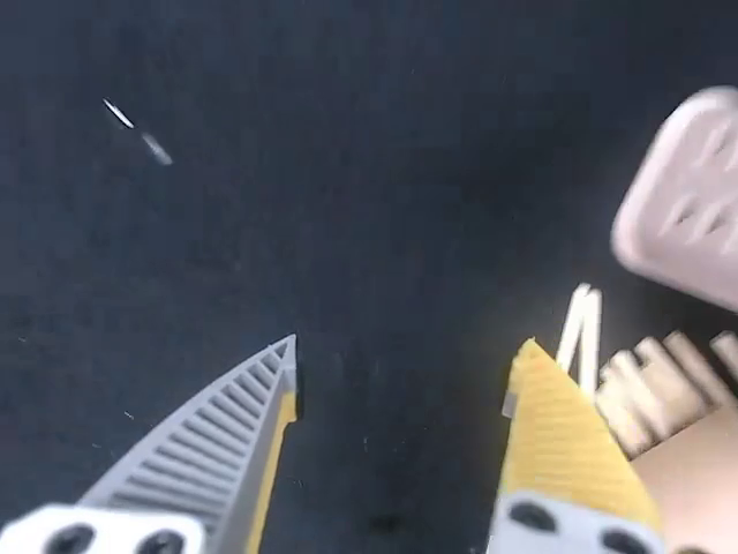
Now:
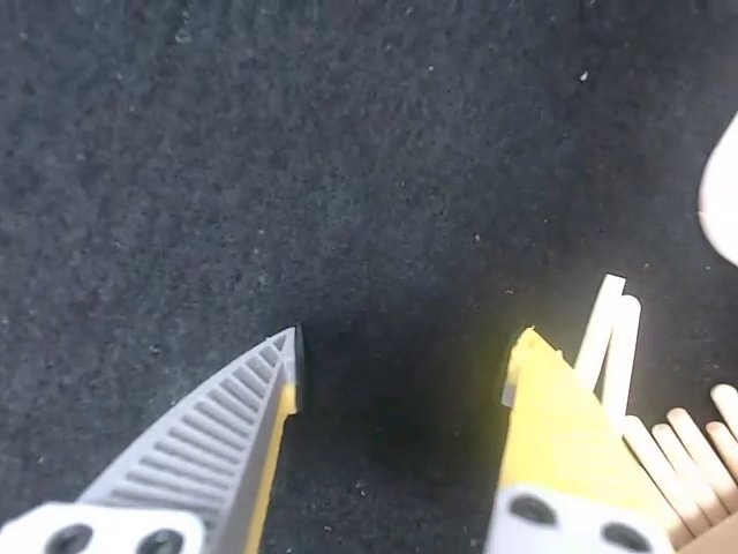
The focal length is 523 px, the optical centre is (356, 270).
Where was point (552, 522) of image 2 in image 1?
on the gripper
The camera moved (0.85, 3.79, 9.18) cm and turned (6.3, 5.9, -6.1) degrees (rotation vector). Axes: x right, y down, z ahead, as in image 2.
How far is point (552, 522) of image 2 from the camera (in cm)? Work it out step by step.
In image 1: it moves with the camera, so can't triangulate
Depth by eye ≈ 7.1 cm
